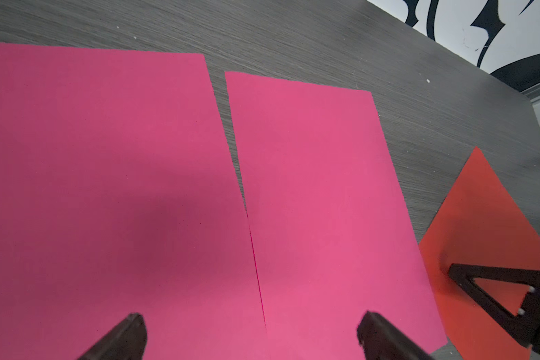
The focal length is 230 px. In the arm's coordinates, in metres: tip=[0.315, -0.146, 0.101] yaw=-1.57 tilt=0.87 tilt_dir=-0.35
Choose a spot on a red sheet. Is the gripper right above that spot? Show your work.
Red sheet: pixel (483, 213)
Spot straight below the gripper: (205, 308)
Error right in the picture ≈ 0.420 m
Error up in the picture ≈ 0.108 m
Picture right, in the arm's axes = (cos(yaw), sin(yaw)) = (cos(-1.57), sin(-1.57)) = (0.001, -1.000)
Picture up, in the arm's axes = (-sin(yaw), cos(yaw)) = (1.000, 0.001)
Move = error right × picture right + error up × picture up = 0.420 × (0.001, -1.000) + 0.108 × (1.000, 0.001) = (0.108, -0.420) m
Target = tip + move = (0.315, -0.146) + (0.108, -0.420) = (0.423, -0.566) m
Distance to move = √(0.108² + (-0.420)²) = 0.434 m
Lined up (within 0.02 m)? 0.434 ≥ 0.02, so no
